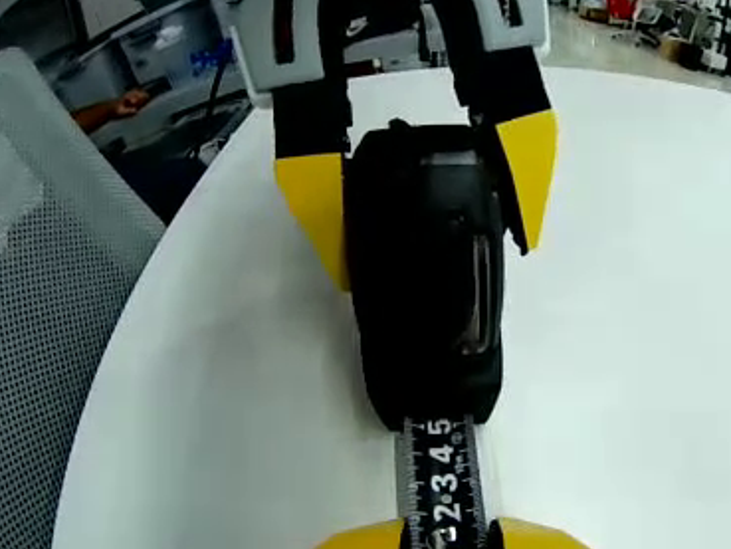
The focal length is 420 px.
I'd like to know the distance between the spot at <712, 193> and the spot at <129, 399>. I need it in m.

0.385 m

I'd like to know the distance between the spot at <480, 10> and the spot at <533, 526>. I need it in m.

0.148 m

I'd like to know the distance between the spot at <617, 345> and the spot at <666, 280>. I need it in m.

0.057 m

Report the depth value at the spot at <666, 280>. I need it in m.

0.170 m

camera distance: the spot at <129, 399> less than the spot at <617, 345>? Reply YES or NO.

NO

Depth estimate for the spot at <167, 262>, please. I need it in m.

0.256 m

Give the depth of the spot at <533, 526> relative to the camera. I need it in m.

0.085 m

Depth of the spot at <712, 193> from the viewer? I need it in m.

0.219 m

